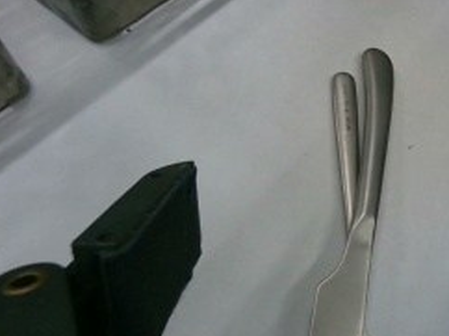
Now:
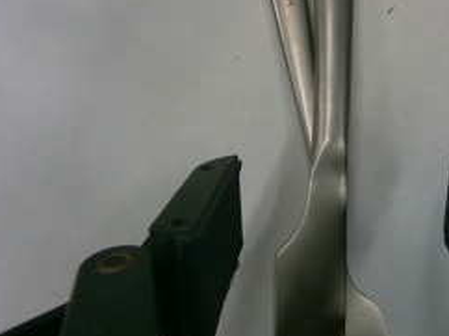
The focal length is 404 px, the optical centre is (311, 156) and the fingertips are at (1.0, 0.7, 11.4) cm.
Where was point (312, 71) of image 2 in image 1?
[356, 172]
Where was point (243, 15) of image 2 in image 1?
[315, 129]
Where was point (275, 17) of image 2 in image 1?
[336, 135]
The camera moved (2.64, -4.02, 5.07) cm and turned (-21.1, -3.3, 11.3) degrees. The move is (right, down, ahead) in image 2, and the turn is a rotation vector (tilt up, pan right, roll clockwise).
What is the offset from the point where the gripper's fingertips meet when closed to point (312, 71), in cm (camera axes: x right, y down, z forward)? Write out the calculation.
Same point in image 1: (356, 172)
Lens distortion: small
Corrected for the turn = (356, 172) rotated by (21.1, 3.3, -11.3) degrees = (370, 6)
Parallax in y = 6 - 71 = -65 px
Pixels from centre = 6 - 156 = -150 px
Depth = (focal length * move down - pixels from centre * move ahead) / parallax = (404 * (-4.02) - (-150) * 5.07) / (-65) = (-1624.08 - (-760.5)) / (-65) = -863.58 / (-65) = 13.3 cm
Right of the camera = (x - centre x) * depth / focal length = (312 - 311) * 13.3 / 404 = 0.0 cm
Down from the camera = (y - centre y) * depth / focal length = (71 - 156) * 13.3 / 404 = -2.8 cm
From the fingertips = (right, down, depth) - fingertips = (0.0, -2.8, 13.3) - (1.0, 0.7, 11.4) = (-1.0, -3.5, 1.9) cm
Would closing now pinch that exact spot? no
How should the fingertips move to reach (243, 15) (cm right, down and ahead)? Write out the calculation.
Same point in image 1: (315, 129)
Lens distortion: small
Corrected for the turn = (315, 129) rotated by (21.1, 3.3, -11.3) degrees = (318, -34)
Parallax in x = 318 - 243 = 75 px
Pixels from centre = 318 - 311 = 7 px
Depth = (focal length * move right - pixels from centre * move ahead) / parallax = (404 * 2.64 - 7 * 5.07) / 75 = (1066.56 - 35.49) / 75 = 1031.07 / 75 = 13.7 cm
Right of the camera = (x - centre x) * depth / focal length = (243 - 311) * 13.7 / 404 = -2.3 cm
Down from the camera = (y - centre y) * depth / focal length = (15 - 156) * 13.7 / 404 = -4.8 cm
From the fingertips = (right, down, depth) - fingertips = (-2.3, -4.8, 13.7) - (1.0, 0.7, 11.4) = (-3.3, -5.5, 2.3) cm
Would closing now pinch that exact spot? no
